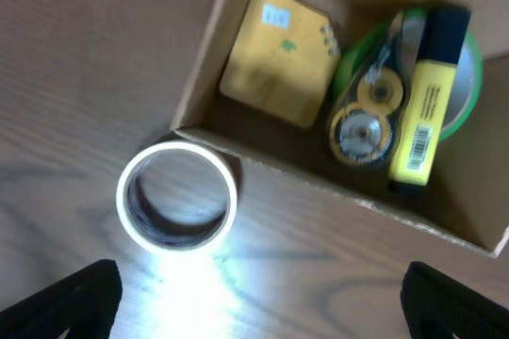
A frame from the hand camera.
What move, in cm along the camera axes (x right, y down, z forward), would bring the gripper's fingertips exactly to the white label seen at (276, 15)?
(1.4, -14.8, 13.1)
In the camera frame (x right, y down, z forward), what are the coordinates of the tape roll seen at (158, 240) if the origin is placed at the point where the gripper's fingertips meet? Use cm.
(-7.8, 2.2, 14.7)
